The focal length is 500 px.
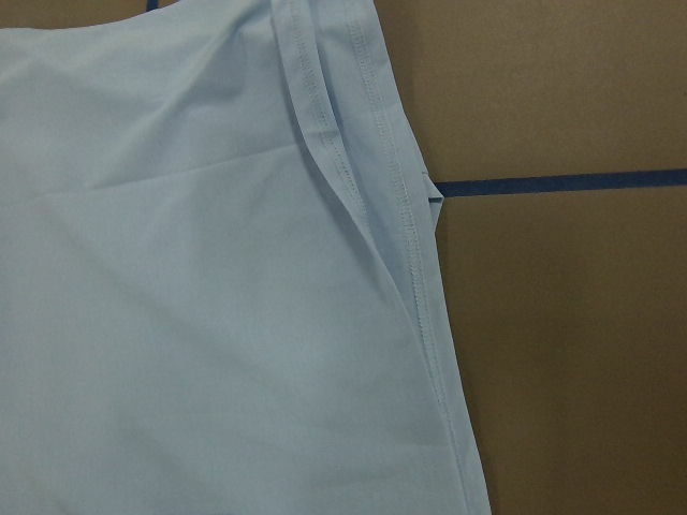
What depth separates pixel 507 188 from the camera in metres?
0.312

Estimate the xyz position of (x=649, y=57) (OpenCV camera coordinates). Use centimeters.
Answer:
(18.8, -12.3, 30.5)

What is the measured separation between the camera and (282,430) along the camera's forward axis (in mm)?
318

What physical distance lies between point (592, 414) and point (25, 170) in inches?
17.08

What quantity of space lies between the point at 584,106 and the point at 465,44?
0.086 m

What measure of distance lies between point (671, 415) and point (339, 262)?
211mm

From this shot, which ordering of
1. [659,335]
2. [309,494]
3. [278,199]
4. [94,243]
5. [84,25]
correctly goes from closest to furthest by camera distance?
[659,335] → [309,494] → [278,199] → [94,243] → [84,25]

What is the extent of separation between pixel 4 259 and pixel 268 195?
0.707ft

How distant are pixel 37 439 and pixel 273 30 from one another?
1.116 feet

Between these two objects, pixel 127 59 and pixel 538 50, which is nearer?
pixel 538 50

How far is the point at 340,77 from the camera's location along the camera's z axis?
1.126ft

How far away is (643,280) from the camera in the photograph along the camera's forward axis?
0.290 meters

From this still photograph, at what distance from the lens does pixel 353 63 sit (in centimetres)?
34.2

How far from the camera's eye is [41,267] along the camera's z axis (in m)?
0.372

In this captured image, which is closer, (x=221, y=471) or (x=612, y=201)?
(x=612, y=201)

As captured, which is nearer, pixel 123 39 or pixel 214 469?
pixel 214 469

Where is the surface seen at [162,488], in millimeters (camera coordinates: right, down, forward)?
(-121, 155, 329)

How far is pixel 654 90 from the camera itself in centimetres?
30.2

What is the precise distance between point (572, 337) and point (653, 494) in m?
0.094

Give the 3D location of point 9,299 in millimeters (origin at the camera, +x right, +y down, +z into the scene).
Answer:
(-254, 33, 374)

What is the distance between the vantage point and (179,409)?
33.4 cm

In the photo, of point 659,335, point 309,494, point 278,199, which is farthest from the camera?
point 278,199

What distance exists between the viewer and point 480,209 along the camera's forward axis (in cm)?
31.3
